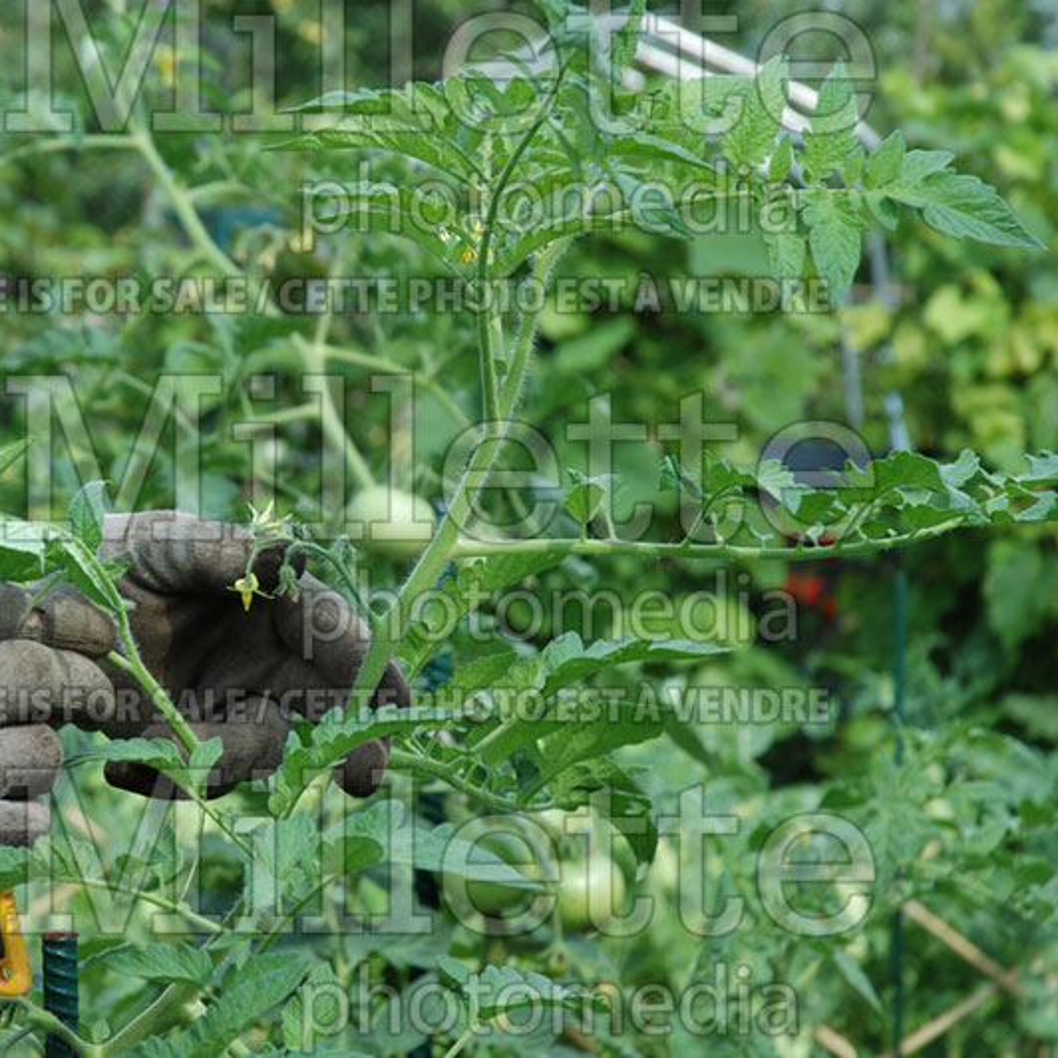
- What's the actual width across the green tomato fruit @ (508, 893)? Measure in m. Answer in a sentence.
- The physical width of the green tomato fruit @ (508, 893) comes out to 0.046 m.
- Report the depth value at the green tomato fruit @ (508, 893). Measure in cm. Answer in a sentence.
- The camera sees the green tomato fruit @ (508, 893) at a depth of 135.0 cm.
